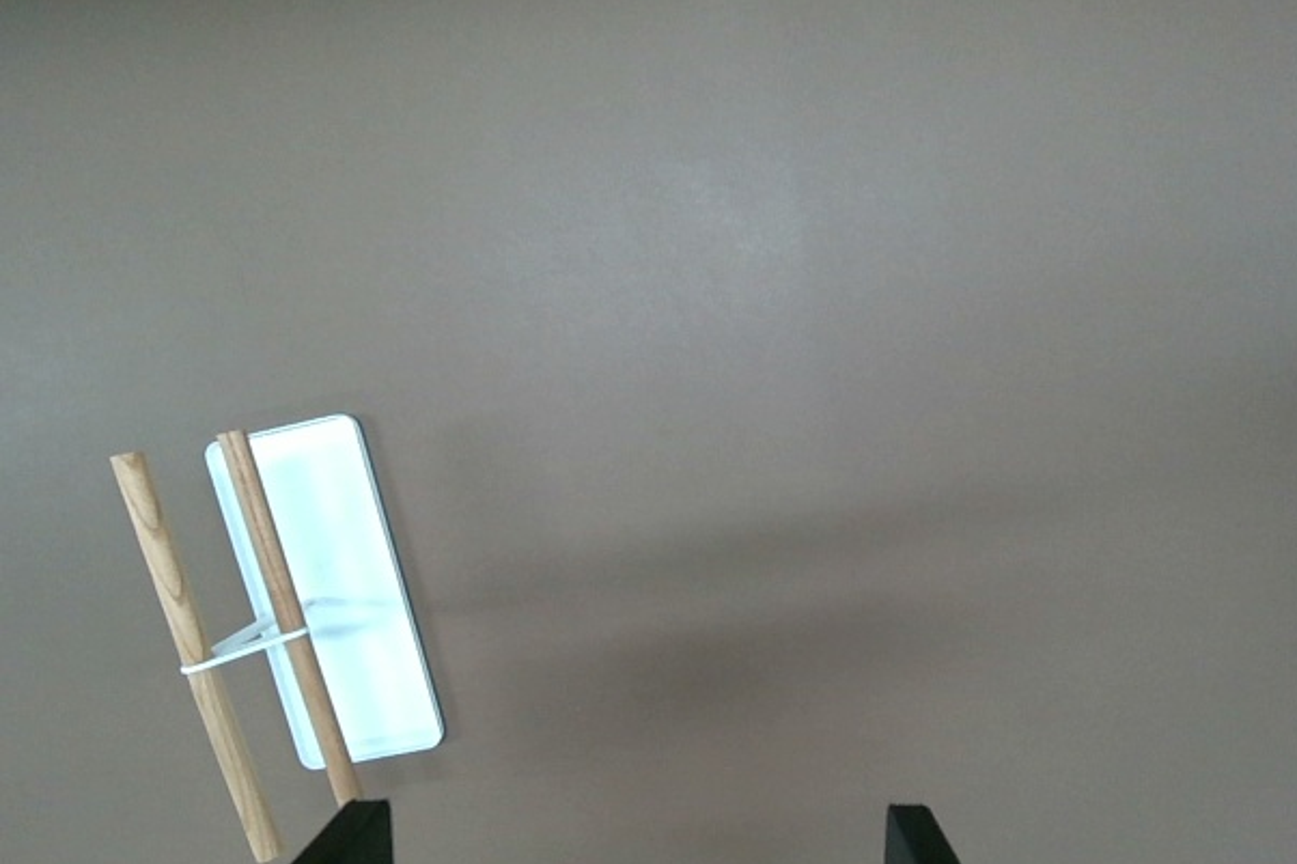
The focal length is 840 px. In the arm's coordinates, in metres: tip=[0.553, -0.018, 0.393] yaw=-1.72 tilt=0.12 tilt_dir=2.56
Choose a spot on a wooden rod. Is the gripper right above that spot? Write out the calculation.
Wooden rod: pixel (132, 468)
Going straight down, the gripper lands at: (709, 482)
Offset right in the picture ≈ -0.296 m
Offset up in the picture ≈ 0.032 m
Picture right, in the arm's axes = (cos(yaw), sin(yaw)) = (cos(-1.72), sin(-1.72)) = (-0.149, -0.989)
Picture up, in the arm's axes = (-sin(yaw), cos(yaw)) = (0.989, -0.149)
Move = offset right * picture right + offset up * picture up = -0.296 * (-0.149, -0.989) + 0.032 * (0.989, -0.149) = (0.076, 0.288) m
Target = tip + move = (0.553, -0.018) + (0.076, 0.288) = (0.629, 0.270) m
Length of the move = sqrt(0.076^2 + 0.288^2) = 0.298 m
Lined up (within 0.02 m)? 0.298 >= 0.02, so no
